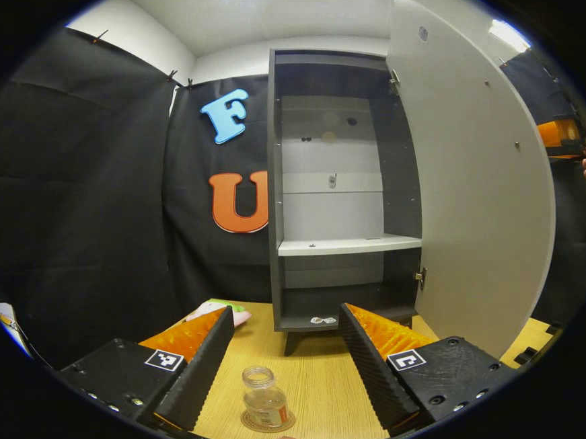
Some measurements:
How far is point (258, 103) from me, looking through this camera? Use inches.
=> Roughly 35.4 inches
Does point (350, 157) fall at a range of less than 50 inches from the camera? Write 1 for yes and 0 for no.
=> 1
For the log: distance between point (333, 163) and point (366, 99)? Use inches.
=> Roughly 13.1 inches
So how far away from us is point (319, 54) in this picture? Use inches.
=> Roughly 16.8 inches
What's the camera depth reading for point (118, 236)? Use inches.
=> Roughly 26.2 inches
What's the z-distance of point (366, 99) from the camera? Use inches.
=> Roughly 26.1 inches
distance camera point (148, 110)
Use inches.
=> Roughly 28.8 inches
